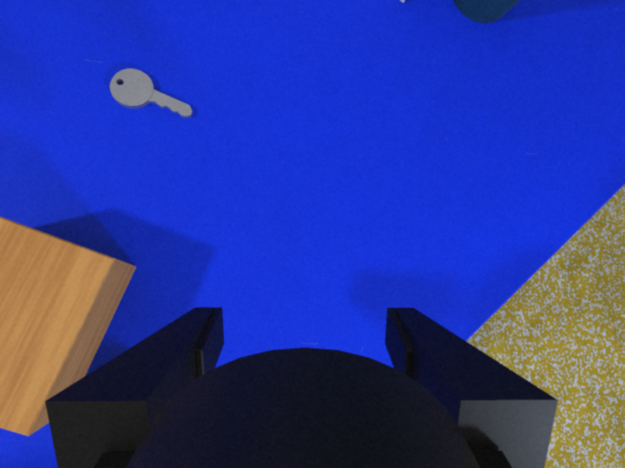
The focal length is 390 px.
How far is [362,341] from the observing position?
0.237 m

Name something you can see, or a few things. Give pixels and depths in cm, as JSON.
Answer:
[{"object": "block", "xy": [49, 318], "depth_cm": 16.7}, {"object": "key", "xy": [143, 93], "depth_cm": 23.2}]

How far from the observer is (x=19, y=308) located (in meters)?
0.165

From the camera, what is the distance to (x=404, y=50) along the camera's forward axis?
0.915 ft

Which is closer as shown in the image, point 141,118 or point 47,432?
point 47,432

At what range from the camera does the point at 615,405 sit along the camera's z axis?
3.193 ft

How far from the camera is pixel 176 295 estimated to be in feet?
0.721

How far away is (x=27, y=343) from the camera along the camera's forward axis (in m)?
0.163

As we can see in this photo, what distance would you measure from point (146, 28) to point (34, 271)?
16.2 cm

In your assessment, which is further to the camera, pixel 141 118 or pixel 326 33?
pixel 326 33

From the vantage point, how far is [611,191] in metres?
0.296

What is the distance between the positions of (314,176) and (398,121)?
2.87 inches

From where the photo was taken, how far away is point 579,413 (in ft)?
3.114

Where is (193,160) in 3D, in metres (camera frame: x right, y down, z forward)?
(-0.071, -0.044, 0.235)

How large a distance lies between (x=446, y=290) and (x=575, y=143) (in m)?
0.159

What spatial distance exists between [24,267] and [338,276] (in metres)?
0.158

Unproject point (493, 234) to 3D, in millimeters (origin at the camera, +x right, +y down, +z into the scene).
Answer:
(124, 0, 268)

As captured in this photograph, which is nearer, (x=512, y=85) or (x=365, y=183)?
(x=365, y=183)
